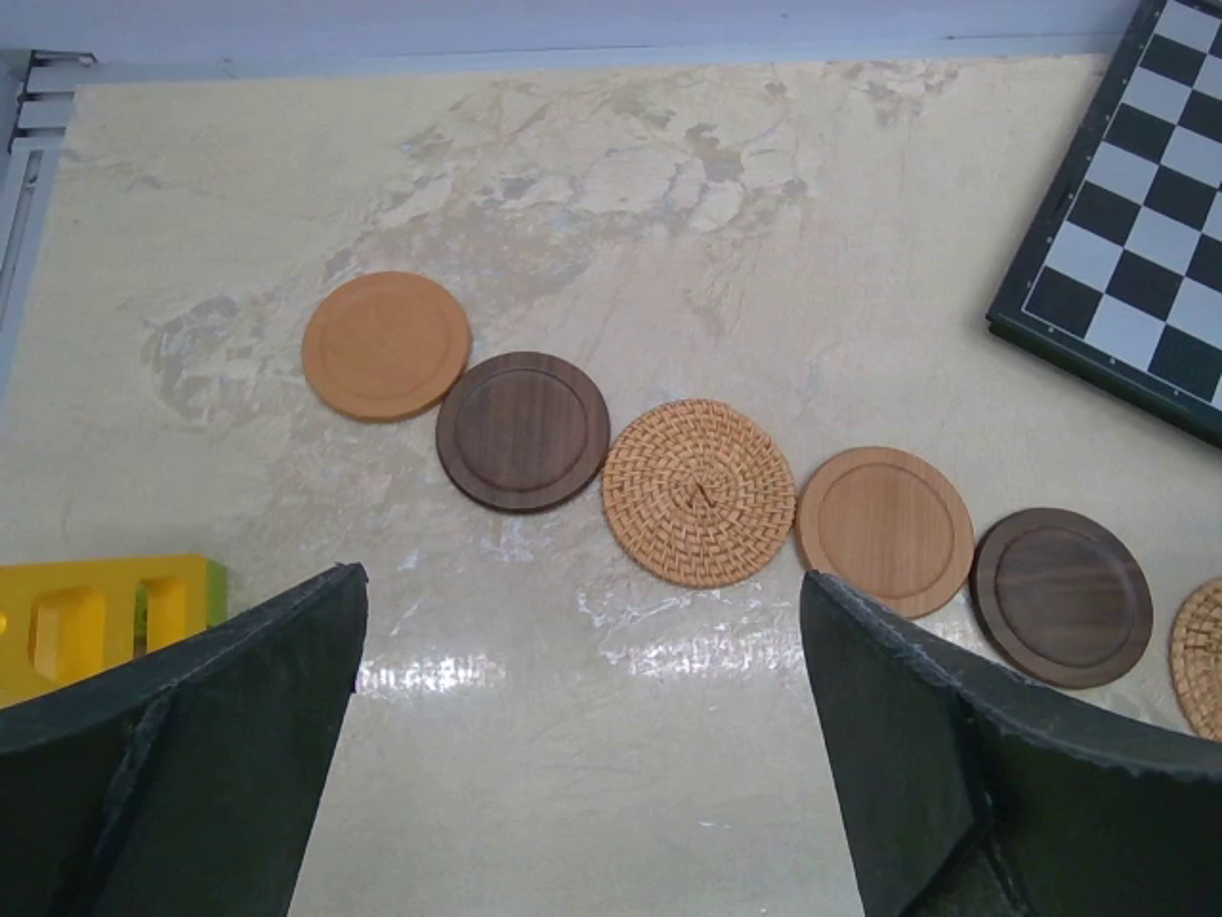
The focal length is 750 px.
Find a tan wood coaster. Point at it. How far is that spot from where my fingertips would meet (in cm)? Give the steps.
Where the fingertips would meet: pixel (582, 587), depth ≈ 14.8 cm
Tan wood coaster: pixel (697, 486), depth ≈ 37.9 cm
Forward = object depth - fingertip depth = 37.9 - 14.8 = 23.1 cm
Right of the fingertips ≈ 4.6 cm
Down from the fingertips ≈ -1.3 cm
Total distance = √(forward² + right² + down²) = √(23.1² + 4.6² + (-1.3)²) = 23.6 cm
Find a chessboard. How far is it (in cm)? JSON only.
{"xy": [1110, 291], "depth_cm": 41.0}
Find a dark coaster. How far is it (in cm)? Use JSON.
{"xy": [1058, 587], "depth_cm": 36.5}
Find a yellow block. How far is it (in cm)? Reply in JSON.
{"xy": [79, 619], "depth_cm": 25.7}
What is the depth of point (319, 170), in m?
0.447
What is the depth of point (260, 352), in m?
0.403
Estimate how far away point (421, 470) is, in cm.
38.2
